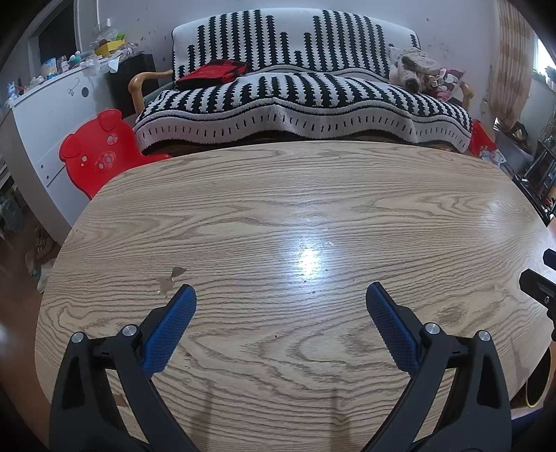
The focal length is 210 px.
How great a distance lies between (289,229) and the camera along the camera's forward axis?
0.258m

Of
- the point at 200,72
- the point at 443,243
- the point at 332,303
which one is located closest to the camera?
the point at 332,303

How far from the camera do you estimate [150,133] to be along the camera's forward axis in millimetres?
700

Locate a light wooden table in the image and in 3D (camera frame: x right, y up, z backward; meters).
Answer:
(278, 195), at (0.000, 0.043, -0.303)

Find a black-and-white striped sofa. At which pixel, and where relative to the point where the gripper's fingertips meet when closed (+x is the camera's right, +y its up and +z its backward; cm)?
[299, 94], offset (7.6, 51.5, -54.7)

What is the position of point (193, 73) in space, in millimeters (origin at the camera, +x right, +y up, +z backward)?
(-422, 751, -799)

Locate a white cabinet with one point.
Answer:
(45, 118)

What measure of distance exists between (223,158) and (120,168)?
60.2 cm

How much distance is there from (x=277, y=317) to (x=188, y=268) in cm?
11.5

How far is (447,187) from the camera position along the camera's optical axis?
12.23 inches

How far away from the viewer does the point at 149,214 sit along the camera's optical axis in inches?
11.51

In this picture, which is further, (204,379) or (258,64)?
(258,64)

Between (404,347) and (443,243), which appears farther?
(443,243)

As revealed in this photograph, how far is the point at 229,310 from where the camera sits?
0.633 feet

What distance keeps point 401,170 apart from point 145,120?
0.896 m

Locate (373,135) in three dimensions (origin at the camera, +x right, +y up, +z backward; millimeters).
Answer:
(389, 369, -758)

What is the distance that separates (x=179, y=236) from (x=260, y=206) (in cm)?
11.7

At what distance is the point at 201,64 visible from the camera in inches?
36.10

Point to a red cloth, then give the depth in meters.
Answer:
[212,73], 0.771 meters

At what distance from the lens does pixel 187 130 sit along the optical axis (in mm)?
718

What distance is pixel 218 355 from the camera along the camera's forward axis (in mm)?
162

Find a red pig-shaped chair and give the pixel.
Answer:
(97, 150)
